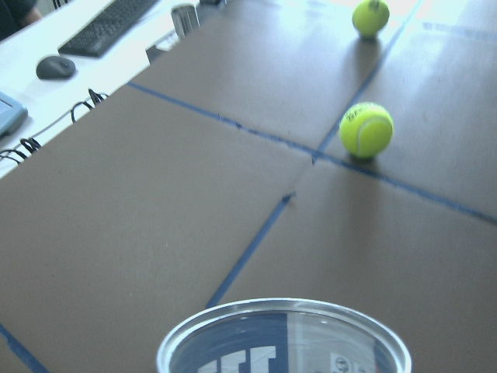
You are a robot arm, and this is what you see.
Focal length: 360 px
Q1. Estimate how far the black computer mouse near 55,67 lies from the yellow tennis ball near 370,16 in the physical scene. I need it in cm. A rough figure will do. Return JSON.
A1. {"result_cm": 76}

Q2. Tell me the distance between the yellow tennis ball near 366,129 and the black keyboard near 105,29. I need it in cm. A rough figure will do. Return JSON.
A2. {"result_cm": 90}

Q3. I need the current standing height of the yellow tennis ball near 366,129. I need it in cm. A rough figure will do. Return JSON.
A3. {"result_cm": 7}

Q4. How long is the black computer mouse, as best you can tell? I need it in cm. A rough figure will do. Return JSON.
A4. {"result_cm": 9}

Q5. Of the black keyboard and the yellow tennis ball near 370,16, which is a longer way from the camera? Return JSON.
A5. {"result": "black keyboard"}

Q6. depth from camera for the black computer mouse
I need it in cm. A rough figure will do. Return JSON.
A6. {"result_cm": 92}

